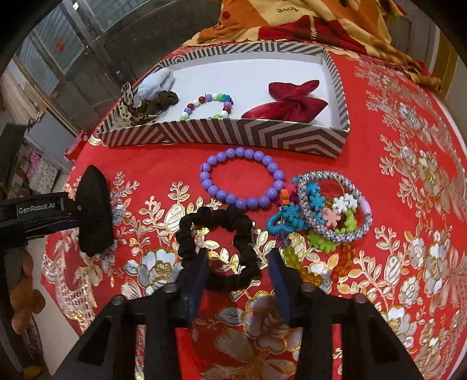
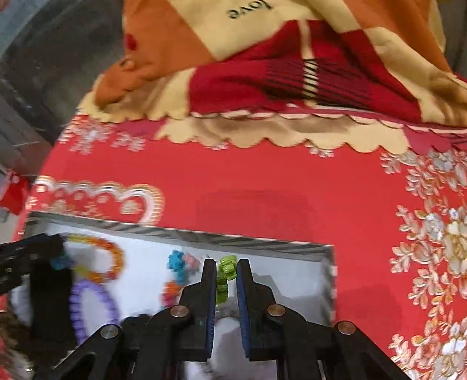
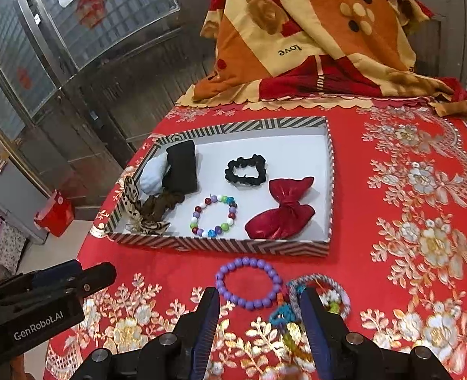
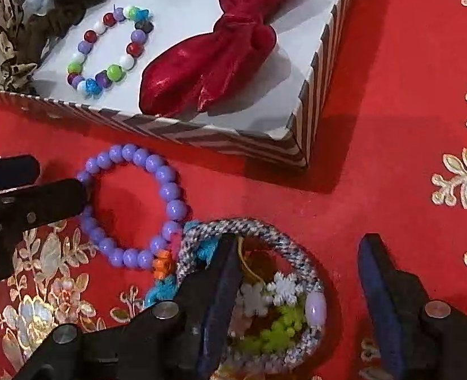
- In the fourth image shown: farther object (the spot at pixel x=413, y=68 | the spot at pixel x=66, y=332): The spot at pixel x=413, y=68.
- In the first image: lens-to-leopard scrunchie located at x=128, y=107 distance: 21 cm.
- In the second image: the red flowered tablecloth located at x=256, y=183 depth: 20 cm.
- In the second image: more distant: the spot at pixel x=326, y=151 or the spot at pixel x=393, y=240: The spot at pixel x=326, y=151.
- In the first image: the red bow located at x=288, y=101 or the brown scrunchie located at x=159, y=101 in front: The red bow.
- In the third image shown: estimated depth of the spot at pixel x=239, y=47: 54 cm.
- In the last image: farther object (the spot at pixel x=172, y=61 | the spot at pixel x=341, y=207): The spot at pixel x=172, y=61.
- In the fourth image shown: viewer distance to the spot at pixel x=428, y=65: 13 cm.
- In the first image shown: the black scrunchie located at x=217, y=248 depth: 14 cm.
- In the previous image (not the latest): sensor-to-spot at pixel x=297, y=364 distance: 17 cm.
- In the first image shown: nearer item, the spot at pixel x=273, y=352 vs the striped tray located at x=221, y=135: The spot at pixel x=273, y=352.
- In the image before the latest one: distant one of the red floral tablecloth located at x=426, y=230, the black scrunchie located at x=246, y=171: The black scrunchie.
